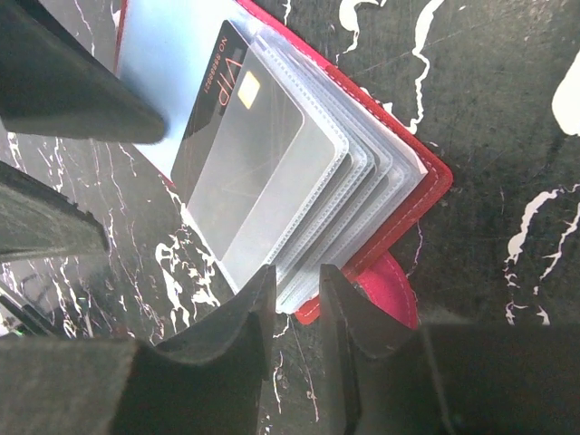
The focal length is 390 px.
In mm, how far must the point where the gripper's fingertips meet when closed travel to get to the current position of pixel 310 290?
20

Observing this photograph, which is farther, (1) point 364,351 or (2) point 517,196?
(2) point 517,196

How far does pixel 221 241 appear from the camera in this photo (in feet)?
0.568

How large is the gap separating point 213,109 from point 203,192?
3.8 cm

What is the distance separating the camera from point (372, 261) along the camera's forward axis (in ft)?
0.481

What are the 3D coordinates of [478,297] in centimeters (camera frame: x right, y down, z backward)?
(6.6, 2.8, -13.5)

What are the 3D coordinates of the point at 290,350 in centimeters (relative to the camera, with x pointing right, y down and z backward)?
(0.0, 7.2, -21.1)

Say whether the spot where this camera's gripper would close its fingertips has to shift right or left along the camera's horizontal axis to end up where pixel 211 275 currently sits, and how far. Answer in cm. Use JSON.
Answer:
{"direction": "left", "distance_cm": 4.2}

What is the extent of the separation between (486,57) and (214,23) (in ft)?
0.313

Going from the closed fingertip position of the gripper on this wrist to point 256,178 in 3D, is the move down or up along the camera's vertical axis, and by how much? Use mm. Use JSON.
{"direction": "up", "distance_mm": 33}

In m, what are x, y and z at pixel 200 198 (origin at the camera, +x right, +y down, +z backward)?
(-0.040, -0.008, -0.178)

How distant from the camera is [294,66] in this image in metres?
0.128

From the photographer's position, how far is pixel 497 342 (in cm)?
3.2

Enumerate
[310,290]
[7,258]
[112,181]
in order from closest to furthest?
[7,258], [310,290], [112,181]

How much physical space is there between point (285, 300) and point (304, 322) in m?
0.031

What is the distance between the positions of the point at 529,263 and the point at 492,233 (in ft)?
0.047

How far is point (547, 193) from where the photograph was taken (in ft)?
0.362

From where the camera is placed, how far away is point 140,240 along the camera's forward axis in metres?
0.264

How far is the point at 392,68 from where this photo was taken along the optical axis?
0.406ft

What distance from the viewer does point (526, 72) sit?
4.05 inches

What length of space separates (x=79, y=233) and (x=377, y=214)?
9.6 cm

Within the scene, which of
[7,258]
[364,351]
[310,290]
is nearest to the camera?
[364,351]

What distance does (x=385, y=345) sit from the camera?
7.0cm

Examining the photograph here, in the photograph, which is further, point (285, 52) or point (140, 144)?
point (140, 144)

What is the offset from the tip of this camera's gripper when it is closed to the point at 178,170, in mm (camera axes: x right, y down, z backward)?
(-50, -41, -39)

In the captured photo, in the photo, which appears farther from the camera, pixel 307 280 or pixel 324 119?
pixel 307 280

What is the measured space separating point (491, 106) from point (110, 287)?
309 mm
